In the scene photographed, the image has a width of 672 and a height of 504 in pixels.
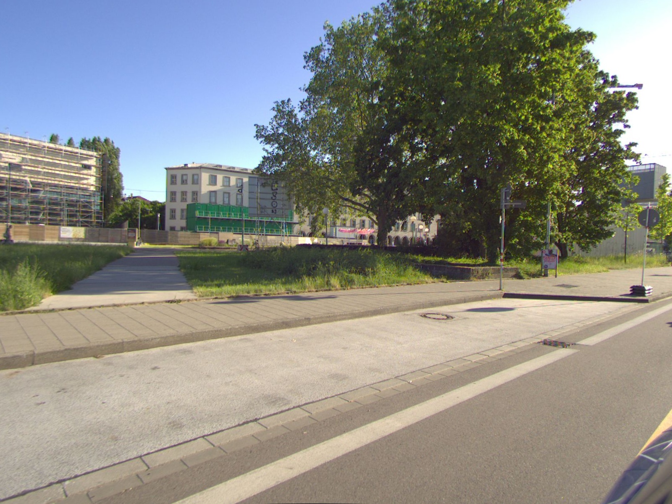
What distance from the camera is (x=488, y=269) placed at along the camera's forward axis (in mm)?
16789

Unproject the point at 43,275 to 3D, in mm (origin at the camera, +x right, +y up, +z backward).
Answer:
(-6643, -522, -9178)

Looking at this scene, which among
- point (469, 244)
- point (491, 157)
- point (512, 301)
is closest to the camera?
point (512, 301)

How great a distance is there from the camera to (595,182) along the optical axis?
113ft

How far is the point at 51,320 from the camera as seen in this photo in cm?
627

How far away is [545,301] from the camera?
40.3 ft

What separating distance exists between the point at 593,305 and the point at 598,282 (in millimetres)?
5977

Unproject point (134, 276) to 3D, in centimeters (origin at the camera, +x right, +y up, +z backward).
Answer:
(-604, -71, -1220)

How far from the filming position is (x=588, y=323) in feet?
30.0

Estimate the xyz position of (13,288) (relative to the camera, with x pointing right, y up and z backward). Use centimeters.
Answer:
(-560, -61, -699)

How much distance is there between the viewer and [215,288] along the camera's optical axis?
990 centimetres

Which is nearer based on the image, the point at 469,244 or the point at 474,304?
the point at 474,304

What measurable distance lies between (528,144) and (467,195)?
124 inches

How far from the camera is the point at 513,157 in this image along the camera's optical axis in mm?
19104

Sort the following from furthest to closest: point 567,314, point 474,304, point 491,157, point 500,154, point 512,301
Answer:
point 491,157, point 500,154, point 512,301, point 474,304, point 567,314

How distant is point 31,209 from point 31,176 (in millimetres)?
6119

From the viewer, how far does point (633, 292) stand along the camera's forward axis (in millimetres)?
14392

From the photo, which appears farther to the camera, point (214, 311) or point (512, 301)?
point (512, 301)

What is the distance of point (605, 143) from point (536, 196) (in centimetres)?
1488

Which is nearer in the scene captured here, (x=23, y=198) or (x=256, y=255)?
(x=256, y=255)

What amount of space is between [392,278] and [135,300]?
8270 mm

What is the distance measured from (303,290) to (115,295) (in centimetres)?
442

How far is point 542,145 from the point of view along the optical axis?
17.2m
